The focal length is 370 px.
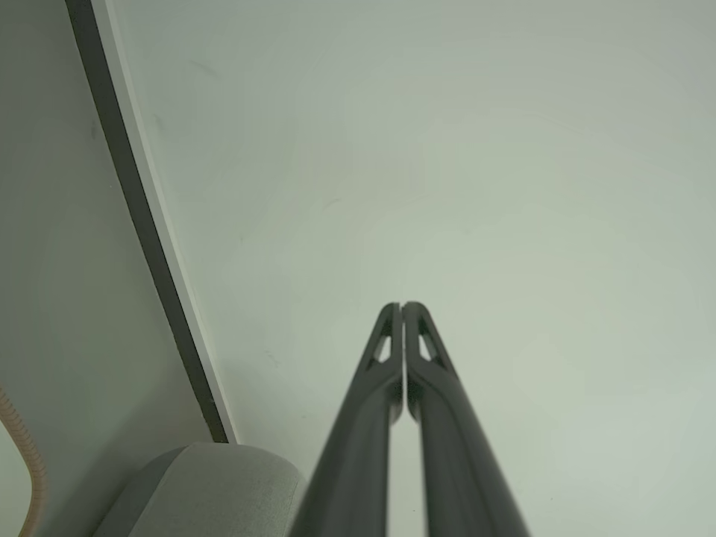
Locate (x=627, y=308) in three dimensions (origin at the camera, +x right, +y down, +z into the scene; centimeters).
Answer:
(53.9, 7.9, 66.1)

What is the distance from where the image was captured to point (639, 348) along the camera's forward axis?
69.6 centimetres

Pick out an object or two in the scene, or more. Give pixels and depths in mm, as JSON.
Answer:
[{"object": "pale wall", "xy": [550, 186], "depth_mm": 585}]

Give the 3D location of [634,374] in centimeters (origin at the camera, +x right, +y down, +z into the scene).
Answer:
(61.5, 23.6, 72.5)

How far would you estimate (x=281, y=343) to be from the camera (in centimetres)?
80.6

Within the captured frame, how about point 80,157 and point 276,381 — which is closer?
point 80,157

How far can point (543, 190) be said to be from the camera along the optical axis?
59.0 cm

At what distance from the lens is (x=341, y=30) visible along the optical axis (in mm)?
533

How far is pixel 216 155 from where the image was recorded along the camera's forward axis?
0.638 meters

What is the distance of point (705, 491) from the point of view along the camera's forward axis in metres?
0.859

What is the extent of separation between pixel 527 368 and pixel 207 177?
744 millimetres

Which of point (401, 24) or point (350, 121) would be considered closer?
point (401, 24)

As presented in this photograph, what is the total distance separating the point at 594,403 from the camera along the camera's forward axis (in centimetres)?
77.4

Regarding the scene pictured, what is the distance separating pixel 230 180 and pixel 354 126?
237mm

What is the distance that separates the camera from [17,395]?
499 mm

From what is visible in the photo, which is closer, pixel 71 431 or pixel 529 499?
pixel 71 431

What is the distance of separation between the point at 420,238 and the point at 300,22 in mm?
378

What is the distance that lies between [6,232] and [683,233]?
1.043m
